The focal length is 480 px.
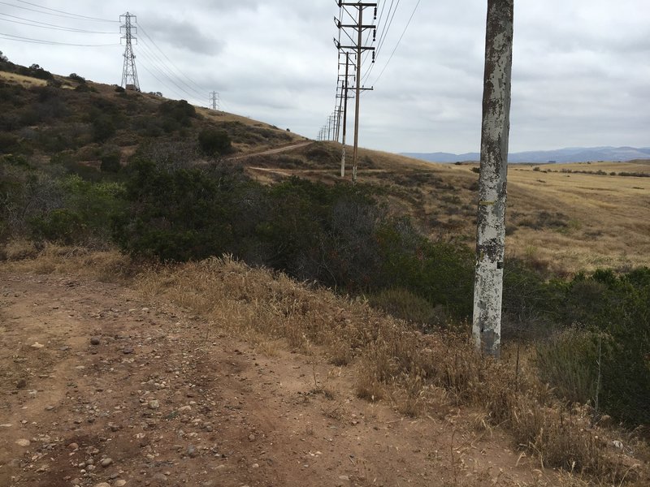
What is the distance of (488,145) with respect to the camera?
484 centimetres

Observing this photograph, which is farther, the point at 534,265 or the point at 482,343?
the point at 534,265

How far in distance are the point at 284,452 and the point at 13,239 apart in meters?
8.99

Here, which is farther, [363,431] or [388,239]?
[388,239]

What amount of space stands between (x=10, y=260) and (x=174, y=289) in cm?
396

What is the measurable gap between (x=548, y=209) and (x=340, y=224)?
32.5 metres

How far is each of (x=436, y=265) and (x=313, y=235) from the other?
2.51 meters

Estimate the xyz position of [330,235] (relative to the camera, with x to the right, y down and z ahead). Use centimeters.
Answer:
(11, -16, 992)

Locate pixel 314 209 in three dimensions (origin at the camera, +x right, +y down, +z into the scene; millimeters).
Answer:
(-224, -744, 10500)

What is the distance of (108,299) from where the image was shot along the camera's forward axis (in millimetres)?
6711

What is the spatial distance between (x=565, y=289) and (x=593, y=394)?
233 inches

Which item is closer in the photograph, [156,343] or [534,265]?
[156,343]

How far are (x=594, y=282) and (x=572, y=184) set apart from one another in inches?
2115

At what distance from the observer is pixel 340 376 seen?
15.2 ft

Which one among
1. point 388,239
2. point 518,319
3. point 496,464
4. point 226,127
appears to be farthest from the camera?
point 226,127

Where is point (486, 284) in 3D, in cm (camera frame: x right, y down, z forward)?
(165, 42, 487)

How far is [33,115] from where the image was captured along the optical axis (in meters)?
41.5

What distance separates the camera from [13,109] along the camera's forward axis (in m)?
43.4

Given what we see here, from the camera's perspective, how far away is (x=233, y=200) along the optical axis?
10633mm

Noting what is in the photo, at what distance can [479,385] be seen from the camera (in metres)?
4.07

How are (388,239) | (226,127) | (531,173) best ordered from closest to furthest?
(388,239) → (226,127) → (531,173)

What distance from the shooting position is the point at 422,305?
7.43 m

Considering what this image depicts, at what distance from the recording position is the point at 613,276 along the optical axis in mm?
10414
